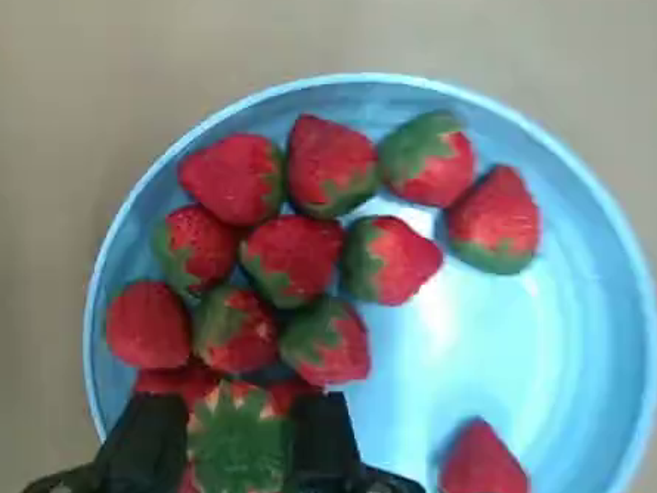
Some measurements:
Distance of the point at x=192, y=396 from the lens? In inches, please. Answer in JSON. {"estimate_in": 7.8}
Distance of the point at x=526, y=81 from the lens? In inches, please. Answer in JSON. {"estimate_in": 8.4}
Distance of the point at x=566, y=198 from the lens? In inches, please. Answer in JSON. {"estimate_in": 7.9}
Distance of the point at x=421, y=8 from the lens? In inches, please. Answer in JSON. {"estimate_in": 8.3}
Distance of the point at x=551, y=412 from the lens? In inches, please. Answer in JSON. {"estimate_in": 8.7}
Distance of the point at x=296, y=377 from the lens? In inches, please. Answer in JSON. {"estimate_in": 8.2}
